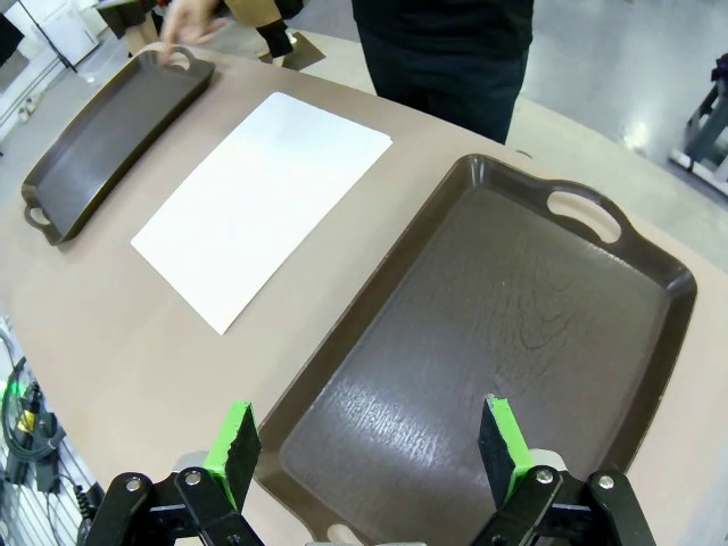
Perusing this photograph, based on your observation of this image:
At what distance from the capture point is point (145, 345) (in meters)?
0.424

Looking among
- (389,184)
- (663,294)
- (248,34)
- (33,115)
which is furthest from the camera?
(33,115)

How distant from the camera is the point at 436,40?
0.548 meters

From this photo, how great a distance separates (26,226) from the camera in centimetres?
57.1

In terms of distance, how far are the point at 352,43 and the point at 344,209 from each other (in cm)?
193.8

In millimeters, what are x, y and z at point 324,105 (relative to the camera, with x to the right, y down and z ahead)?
(-56, -244, 518)

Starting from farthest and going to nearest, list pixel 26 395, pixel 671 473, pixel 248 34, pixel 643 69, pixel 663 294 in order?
pixel 248 34
pixel 643 69
pixel 26 395
pixel 663 294
pixel 671 473

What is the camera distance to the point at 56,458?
523 mm

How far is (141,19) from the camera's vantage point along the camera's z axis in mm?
1593

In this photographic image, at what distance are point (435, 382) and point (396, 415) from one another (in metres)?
0.045

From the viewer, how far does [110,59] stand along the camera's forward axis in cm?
262.8

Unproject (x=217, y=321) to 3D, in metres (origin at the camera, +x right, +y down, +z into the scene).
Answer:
(-0.158, 0.039, 0.418)

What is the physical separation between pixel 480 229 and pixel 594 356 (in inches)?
6.64

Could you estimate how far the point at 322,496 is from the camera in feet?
1.070

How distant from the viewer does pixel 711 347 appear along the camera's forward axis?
312 mm

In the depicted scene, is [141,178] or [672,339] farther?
[141,178]

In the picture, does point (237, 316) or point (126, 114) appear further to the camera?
point (126, 114)

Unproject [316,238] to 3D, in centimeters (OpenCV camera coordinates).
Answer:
(-5.3, -5.0, 43.5)

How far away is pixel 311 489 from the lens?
33.0cm

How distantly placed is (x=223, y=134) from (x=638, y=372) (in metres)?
0.586

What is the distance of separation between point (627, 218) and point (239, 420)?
0.392m

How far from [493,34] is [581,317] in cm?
43.3

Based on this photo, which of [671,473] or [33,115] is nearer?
[671,473]
